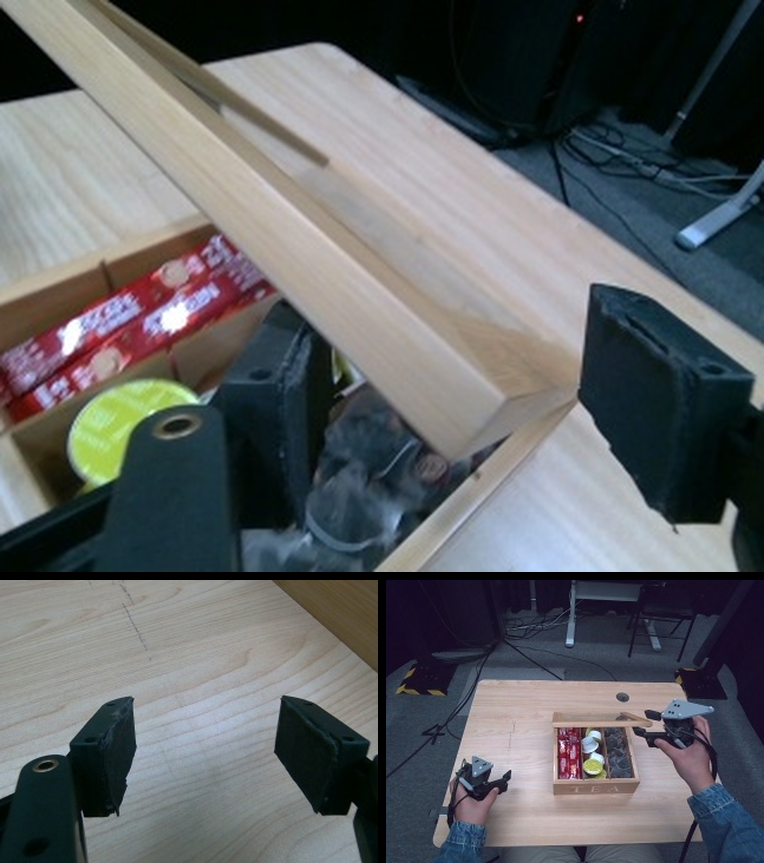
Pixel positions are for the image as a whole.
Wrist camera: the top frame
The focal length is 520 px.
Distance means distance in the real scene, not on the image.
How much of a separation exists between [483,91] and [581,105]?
382 mm

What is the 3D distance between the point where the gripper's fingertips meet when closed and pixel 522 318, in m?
0.301

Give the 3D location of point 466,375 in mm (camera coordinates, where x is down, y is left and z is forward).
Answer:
(12, -12, 70)

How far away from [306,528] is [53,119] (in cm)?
43.9

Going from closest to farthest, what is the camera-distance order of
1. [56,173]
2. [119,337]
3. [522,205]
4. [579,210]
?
[119,337], [56,173], [522,205], [579,210]

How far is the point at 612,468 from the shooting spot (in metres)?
0.322

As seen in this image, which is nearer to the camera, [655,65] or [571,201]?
[571,201]

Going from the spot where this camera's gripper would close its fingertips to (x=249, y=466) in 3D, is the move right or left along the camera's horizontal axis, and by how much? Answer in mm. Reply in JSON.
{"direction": "left", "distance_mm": 34}

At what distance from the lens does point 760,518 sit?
0.059 metres

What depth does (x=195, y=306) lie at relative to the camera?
0.907 feet

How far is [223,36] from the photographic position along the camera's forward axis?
1321 mm

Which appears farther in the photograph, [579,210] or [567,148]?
[567,148]

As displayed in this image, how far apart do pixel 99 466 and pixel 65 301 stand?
0.104 meters

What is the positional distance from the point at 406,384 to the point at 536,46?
163.2 cm

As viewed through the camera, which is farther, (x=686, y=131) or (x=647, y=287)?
(x=686, y=131)

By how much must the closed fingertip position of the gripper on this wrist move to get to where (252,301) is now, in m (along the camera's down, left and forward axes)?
(0.002, 0.086, 0.176)

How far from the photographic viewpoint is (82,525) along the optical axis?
63mm

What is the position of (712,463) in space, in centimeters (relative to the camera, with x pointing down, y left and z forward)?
(2.4, -4.5, 6.8)

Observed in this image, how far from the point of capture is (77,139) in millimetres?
464

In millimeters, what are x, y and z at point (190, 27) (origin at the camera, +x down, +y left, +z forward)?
(-615, 453, 1254)

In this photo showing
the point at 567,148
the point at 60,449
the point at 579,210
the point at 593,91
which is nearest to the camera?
the point at 60,449

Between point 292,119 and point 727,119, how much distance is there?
1891 mm

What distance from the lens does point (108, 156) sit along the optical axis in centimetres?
45.3

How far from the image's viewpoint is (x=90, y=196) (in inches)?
16.46

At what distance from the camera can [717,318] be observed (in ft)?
1.406

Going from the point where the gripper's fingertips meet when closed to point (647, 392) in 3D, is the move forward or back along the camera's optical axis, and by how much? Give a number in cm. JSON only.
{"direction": "back", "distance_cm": 3.8}

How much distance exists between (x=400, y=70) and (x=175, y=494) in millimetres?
1798
